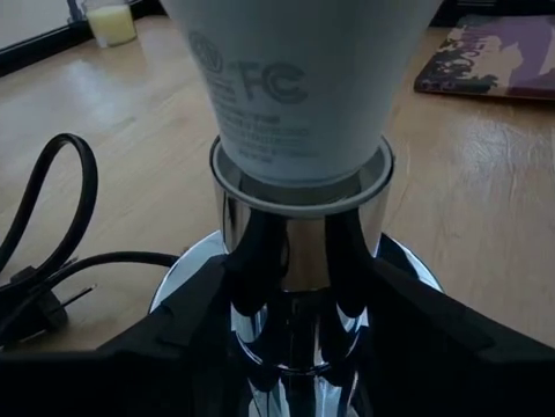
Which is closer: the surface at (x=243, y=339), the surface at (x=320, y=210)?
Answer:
the surface at (x=320, y=210)
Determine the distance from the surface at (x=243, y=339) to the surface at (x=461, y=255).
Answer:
10.7cm
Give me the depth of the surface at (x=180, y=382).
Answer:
5.6cm
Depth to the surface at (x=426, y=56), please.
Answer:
32.4cm
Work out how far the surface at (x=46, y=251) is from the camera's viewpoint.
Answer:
17.6cm
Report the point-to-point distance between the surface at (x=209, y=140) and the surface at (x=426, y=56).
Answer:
20.8cm
